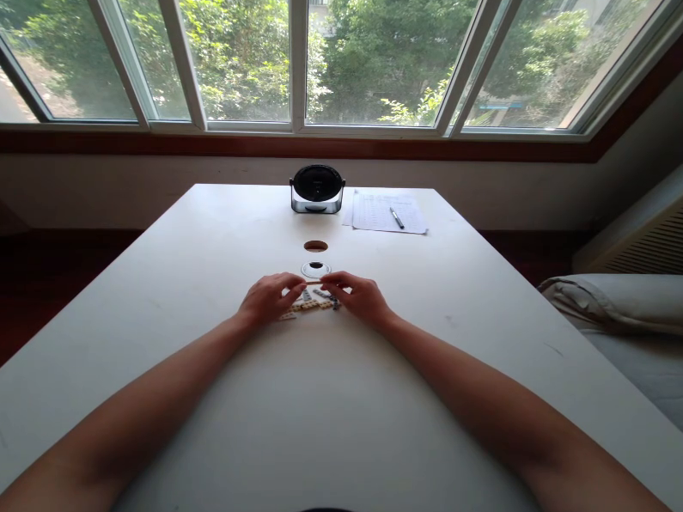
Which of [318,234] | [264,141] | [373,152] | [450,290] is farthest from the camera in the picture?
[373,152]

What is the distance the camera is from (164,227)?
70.6 centimetres

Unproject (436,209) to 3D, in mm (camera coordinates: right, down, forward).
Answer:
(294, -199, 879)

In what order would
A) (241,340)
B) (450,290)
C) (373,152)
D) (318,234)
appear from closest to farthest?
(241,340) < (450,290) < (318,234) < (373,152)

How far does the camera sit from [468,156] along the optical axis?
158.3 cm

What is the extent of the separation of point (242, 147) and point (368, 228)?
1094 mm

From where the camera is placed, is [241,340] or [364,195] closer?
[241,340]

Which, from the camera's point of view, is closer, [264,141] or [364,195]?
[364,195]

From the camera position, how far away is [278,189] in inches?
38.07

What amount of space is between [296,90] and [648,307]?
63.89 inches

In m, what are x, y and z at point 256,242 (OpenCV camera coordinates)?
(-0.226, -0.048, 0.686)

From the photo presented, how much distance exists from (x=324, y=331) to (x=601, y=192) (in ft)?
7.38

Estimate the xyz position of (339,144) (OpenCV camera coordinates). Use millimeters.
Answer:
(-11, -782, 1350)

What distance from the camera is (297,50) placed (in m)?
0.91

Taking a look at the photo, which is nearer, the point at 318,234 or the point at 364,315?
the point at 364,315

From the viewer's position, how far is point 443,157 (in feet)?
5.22

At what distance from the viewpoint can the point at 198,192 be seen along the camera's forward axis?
88.8 cm

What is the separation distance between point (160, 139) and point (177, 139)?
8.6 cm

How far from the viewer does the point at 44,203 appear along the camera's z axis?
144.2 centimetres

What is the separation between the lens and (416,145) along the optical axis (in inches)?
55.53

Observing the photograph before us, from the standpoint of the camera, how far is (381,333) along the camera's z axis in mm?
437

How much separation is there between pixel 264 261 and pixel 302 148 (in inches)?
43.64

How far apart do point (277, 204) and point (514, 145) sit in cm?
143.4
